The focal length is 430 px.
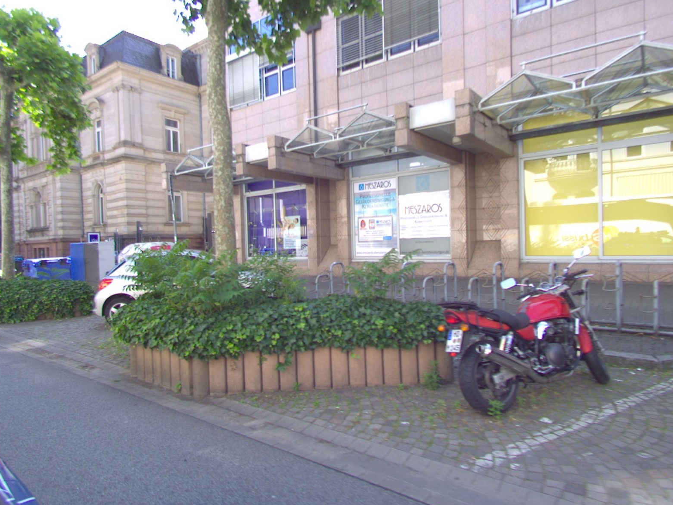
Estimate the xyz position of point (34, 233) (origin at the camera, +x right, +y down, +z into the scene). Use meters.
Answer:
(-21.81, -1.30, 30.71)

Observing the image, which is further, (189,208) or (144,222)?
(189,208)

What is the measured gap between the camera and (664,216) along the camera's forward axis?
9.95 meters

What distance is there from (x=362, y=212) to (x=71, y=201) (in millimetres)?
23797

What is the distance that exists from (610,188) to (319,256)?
883cm

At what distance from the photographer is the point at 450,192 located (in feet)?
40.5

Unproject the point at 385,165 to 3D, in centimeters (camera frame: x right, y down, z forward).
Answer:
(163, -279, 1423)

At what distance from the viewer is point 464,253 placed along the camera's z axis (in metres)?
11.9

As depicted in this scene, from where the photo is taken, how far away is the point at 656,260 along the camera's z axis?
9553 millimetres

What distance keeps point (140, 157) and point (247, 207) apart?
41.0 ft

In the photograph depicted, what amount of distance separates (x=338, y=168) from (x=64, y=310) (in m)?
8.62

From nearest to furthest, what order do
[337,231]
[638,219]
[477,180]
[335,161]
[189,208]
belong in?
[638,219] < [477,180] < [335,161] < [337,231] < [189,208]

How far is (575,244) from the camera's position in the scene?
36.2 ft

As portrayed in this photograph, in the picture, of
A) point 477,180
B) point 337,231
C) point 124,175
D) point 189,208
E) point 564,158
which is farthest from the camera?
point 189,208

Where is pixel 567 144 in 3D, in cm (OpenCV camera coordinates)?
(594, -271, 1108)

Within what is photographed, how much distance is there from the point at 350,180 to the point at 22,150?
939cm

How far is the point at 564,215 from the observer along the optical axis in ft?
36.6

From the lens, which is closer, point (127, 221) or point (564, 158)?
point (564, 158)

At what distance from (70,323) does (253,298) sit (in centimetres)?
673

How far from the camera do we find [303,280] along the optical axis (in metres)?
5.72

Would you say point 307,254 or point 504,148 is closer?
point 504,148

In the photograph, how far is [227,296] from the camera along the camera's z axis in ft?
17.0

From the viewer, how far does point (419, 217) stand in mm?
12904
